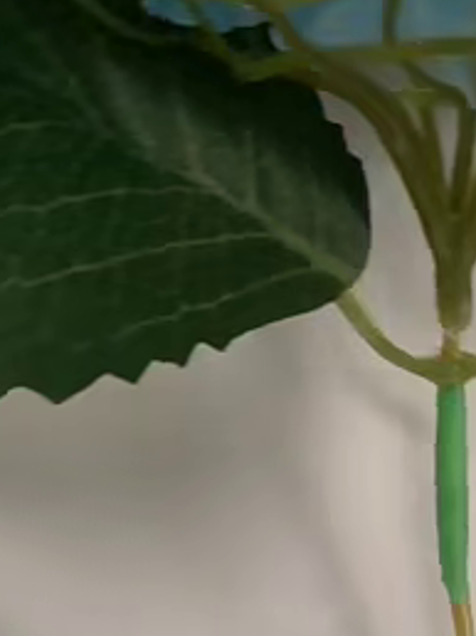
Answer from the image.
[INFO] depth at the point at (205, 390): 0.152 meters
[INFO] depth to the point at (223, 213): 0.118 meters
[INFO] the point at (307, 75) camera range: 0.118 meters
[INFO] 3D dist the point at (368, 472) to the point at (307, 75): 0.067 meters
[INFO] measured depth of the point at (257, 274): 0.119 meters
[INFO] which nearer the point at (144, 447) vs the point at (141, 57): the point at (141, 57)
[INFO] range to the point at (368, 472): 0.156 meters
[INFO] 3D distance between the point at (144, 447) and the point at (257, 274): 0.046 meters
